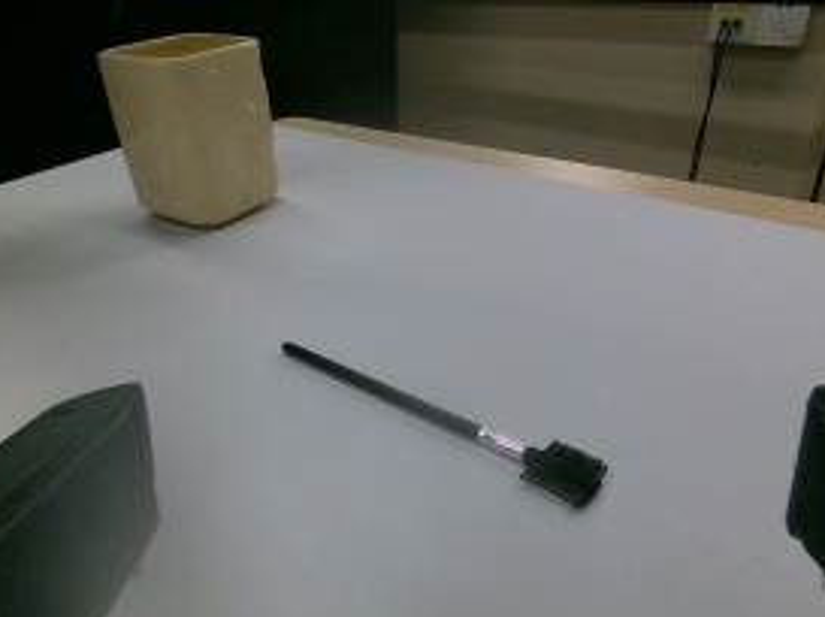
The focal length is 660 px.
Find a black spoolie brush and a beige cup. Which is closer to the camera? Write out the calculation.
Black spoolie brush: pixel (563, 470), depth ≈ 23.4 cm
Beige cup: pixel (182, 80), depth ≈ 39.1 cm
Depths: 23.4 < 39.1
Closer to the camera: black spoolie brush
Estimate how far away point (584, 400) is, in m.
0.271
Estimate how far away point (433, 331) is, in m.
0.325
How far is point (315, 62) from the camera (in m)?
1.200
